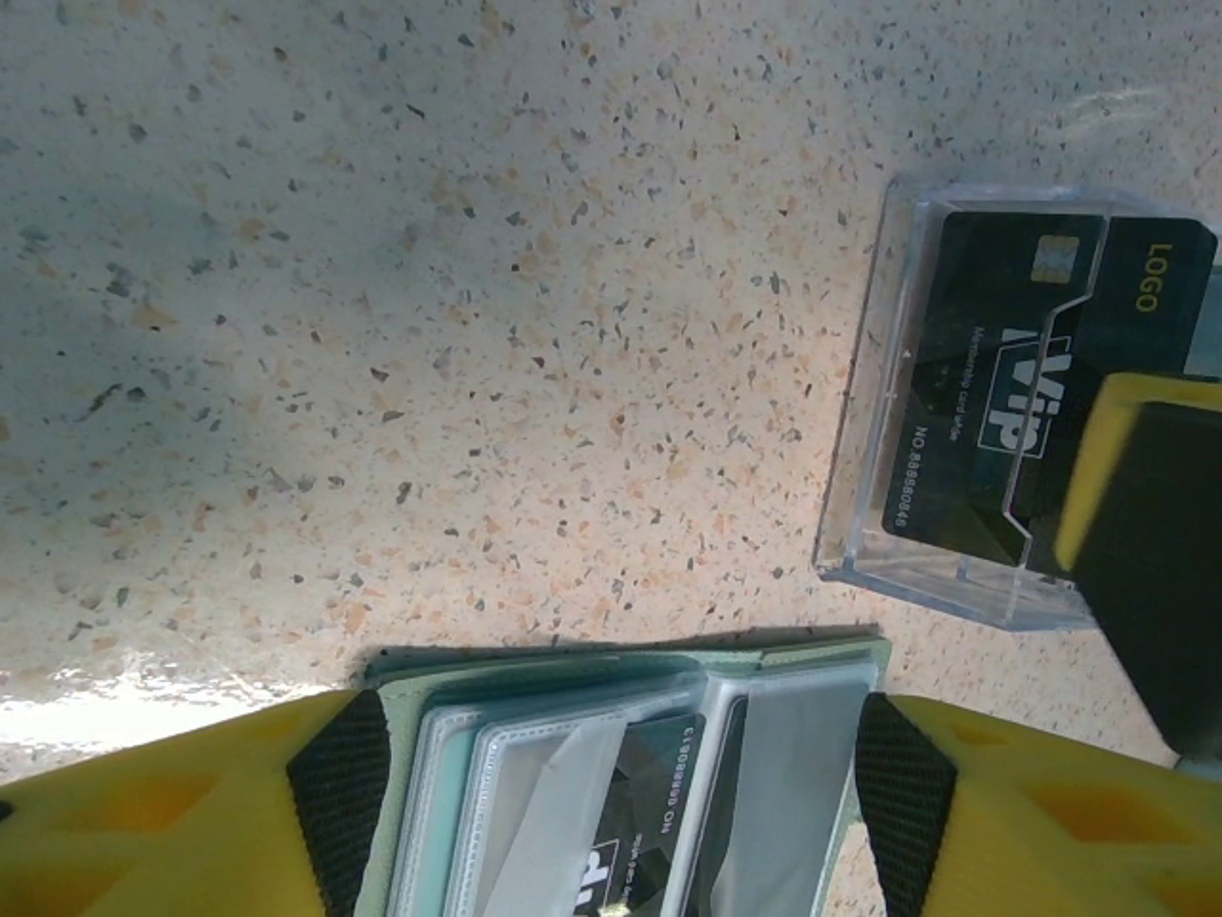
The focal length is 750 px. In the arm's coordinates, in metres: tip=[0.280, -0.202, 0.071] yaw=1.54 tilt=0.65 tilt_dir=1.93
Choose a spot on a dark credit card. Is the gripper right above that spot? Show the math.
Dark credit card: at (1114, 287)
Spot straight below the gripper: (437, 573)
Offset right in the picture: about 0.141 m
Offset up in the picture: about 0.053 m
Picture right, in the arm's axes = (cos(yaw), sin(yaw)) = (cos(1.54), sin(1.54)) = (0.031, 1.000)
Picture up, in the arm's axes = (-sin(yaw), cos(yaw)) = (-1.000, 0.031)
Move = offset right * picture right + offset up * picture up = 0.141 * (0.031, 1.000) + 0.053 * (-1.000, 0.031) = (-0.049, 0.143) m
Goal = tip + move = (0.280, -0.202) + (-0.049, 0.143) = (0.231, -0.059) m
Distance to move = sqrt((-0.049)^2 + 0.143^2) = 0.151 m
Lined up (within 0.02 m)? 0.151 >= 0.02, so no
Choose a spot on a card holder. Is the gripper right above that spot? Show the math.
Card holder: at (541, 768)
Spot straight below the gripper: (437, 573)
Offset right in the picture: about 0.012 m
Offset up in the picture: about -0.039 m
Picture right, in the arm's axes = (cos(yaw), sin(yaw)) = (cos(1.54), sin(1.54)) = (0.031, 1.000)
Picture up, in the arm's axes = (-sin(yaw), cos(yaw)) = (-1.000, 0.031)
Move = offset right * picture right + offset up * picture up = 0.012 * (0.031, 1.000) + (-0.039) * (-1.000, 0.031) = (0.039, 0.011) m
Goal = tip + move = (0.280, -0.202) + (0.039, 0.011) = (0.319, -0.191) m
Distance to move = sqrt(0.039^2 + 0.011^2) = 0.041 m
Lined up (within 0.02 m)? 0.041 >= 0.02, so no
